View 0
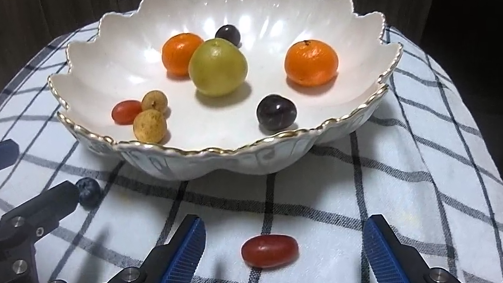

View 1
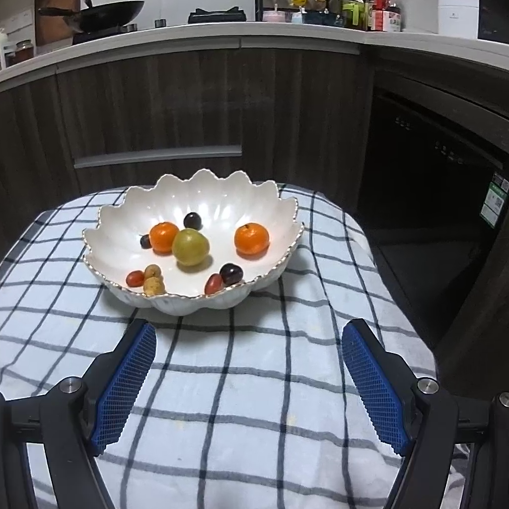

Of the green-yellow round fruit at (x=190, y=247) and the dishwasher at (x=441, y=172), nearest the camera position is the green-yellow round fruit.
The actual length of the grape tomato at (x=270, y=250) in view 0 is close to 3 cm.
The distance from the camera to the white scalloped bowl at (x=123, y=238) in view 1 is 42 cm.
